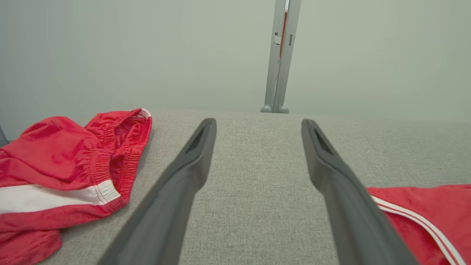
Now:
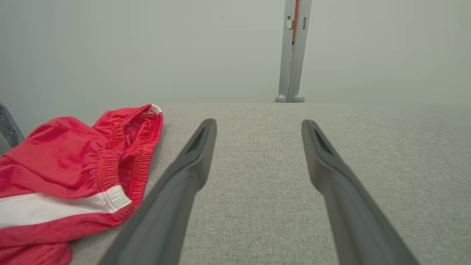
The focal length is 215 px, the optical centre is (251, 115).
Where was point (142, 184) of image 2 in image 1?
[130, 181]
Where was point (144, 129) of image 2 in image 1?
[133, 131]
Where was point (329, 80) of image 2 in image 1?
[312, 94]
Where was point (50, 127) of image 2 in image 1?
[45, 125]
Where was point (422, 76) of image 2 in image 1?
[398, 94]
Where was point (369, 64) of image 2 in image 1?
[349, 80]
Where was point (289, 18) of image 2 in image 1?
[276, 34]
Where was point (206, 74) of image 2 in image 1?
[195, 82]
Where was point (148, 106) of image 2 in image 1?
[139, 110]
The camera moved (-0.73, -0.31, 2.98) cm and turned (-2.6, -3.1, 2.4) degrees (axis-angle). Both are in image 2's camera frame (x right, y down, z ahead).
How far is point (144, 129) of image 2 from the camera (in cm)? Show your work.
Same point in image 1: (133, 131)
Lens distortion: small
Without the rotation = (133, 131) rotated by (2.6, 3.1, -2.4) degrees = (149, 125)
Shift in x = 149 - 144 = 5 px, too small to triangulate
Depth by eye ≈ 30.6 cm
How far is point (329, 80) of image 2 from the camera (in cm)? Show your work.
Same point in image 1: (312, 94)
Lens distortion: small
Without the rotation = (312, 94) rotated by (2.6, 3.1, -2.4) degrees = (324, 81)
Shift in x = 324 - 329 = -5 px, too small to triangulate
Depth by eye ≈ 75.2 cm
